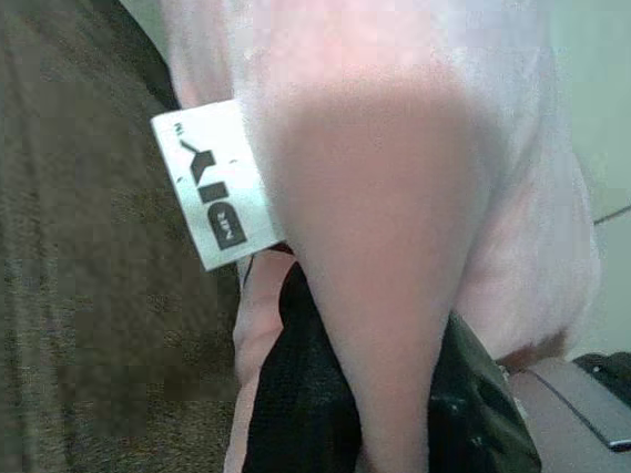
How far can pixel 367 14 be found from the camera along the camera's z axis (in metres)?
0.063

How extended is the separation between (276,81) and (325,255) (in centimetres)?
2.7

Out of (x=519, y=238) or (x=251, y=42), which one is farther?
(x=519, y=238)

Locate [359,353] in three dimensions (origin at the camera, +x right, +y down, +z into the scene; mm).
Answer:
(6, 16, 60)

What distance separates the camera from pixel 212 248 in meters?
0.073

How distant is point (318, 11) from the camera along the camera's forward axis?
0.064m

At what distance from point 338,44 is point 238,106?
0.067ft

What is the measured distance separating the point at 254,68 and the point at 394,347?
0.046m

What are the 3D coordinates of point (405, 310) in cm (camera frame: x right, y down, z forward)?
(1.2, 1.0, 5.9)

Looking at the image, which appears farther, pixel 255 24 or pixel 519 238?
pixel 519 238

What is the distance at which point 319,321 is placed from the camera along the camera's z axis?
64mm

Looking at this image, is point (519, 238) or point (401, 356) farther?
point (519, 238)

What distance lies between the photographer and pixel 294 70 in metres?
0.064

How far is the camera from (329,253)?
6.0 cm

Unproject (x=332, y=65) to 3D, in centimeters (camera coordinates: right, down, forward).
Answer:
(0.2, -2.3, 6.1)

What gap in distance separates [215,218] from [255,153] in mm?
13

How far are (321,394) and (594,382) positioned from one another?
8.5 cm

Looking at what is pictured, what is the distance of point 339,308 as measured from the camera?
2.36 inches

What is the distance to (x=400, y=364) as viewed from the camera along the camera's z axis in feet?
0.193

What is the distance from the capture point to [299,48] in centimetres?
6.4
